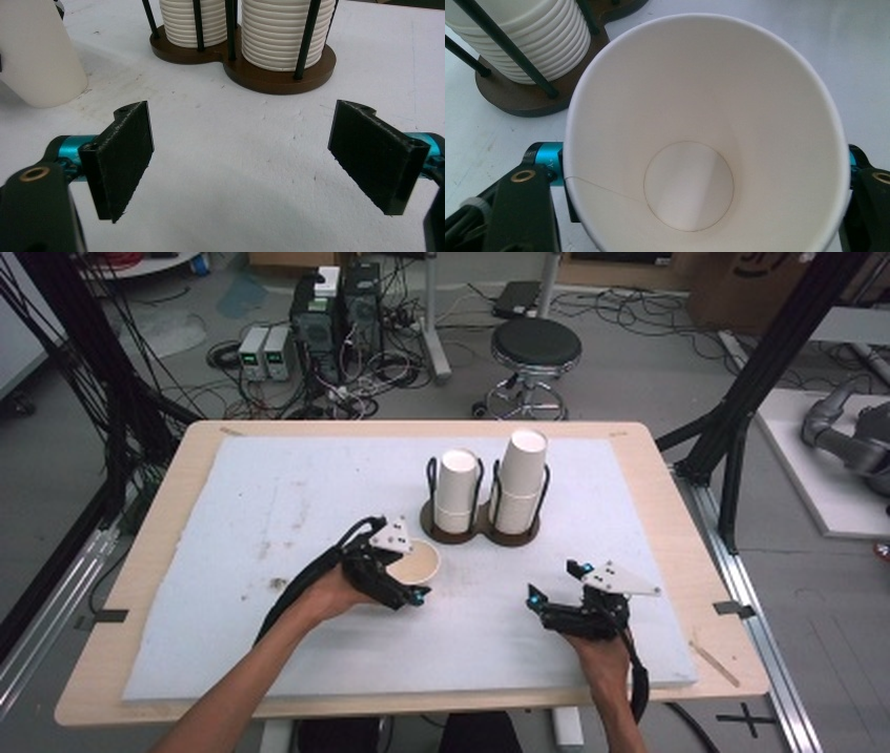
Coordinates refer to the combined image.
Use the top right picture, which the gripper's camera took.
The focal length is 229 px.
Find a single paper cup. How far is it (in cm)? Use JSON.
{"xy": [702, 137], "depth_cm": 11.9}
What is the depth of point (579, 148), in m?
0.07
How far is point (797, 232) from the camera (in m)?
0.06
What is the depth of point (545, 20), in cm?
13.6
